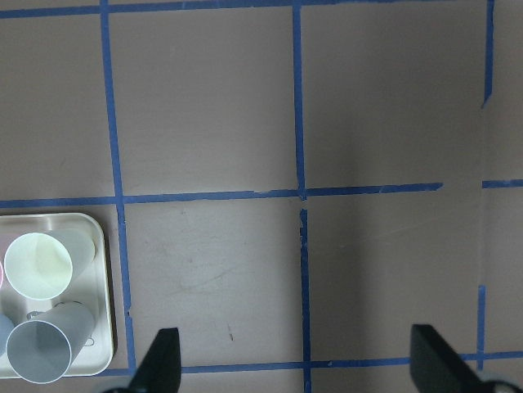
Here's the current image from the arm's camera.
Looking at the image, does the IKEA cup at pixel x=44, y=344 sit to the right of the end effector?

No

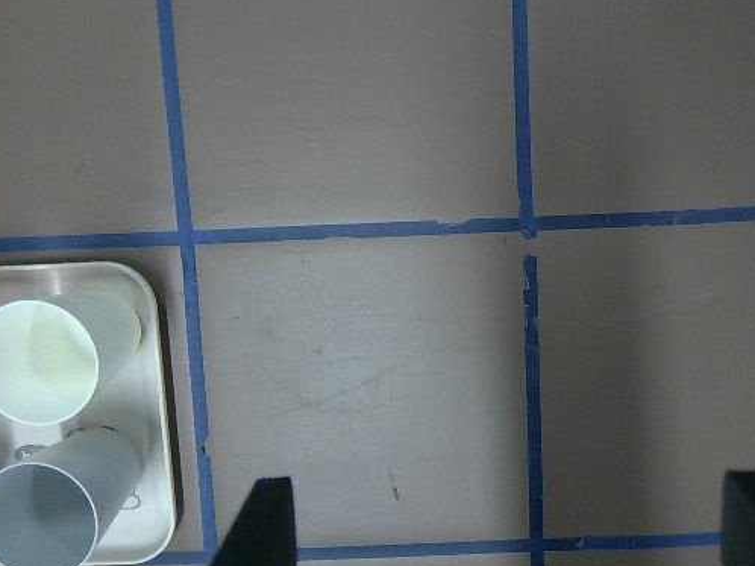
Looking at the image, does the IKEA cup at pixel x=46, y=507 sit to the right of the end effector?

No

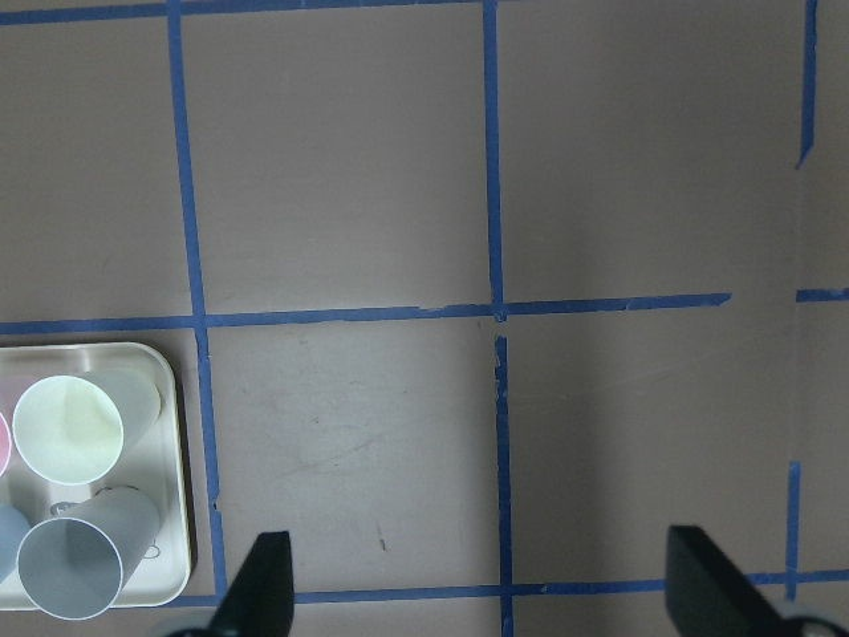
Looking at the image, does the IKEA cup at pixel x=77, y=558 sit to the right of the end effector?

No

